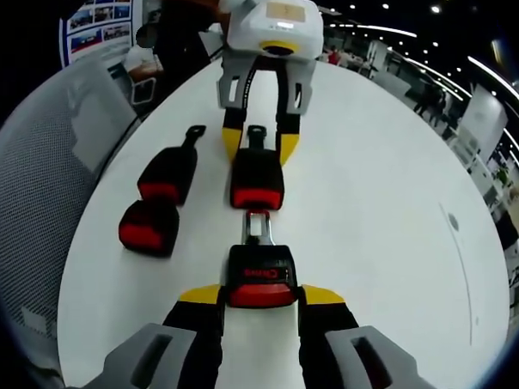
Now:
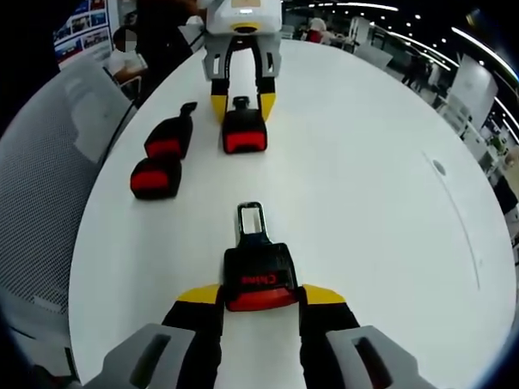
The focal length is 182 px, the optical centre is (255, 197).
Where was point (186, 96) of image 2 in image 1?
[195, 115]
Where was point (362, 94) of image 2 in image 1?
[383, 132]
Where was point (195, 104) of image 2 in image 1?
[203, 128]
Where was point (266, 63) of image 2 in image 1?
[293, 96]
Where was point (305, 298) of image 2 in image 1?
on the gripper
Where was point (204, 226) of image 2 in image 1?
hidden
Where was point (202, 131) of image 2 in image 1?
[207, 168]
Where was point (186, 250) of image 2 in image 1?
hidden
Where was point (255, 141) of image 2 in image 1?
[269, 199]
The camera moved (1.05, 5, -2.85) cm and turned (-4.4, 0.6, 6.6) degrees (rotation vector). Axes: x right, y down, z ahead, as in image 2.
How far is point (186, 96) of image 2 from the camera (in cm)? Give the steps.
Match in image 1: (195, 115)
Lens distortion: too large to triangulate
Estimated depth ≈ 32.1 cm
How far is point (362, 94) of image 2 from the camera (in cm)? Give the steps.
Match in image 1: (383, 132)
Lens distortion: too large to triangulate
Estimated depth ≈ 37.7 cm
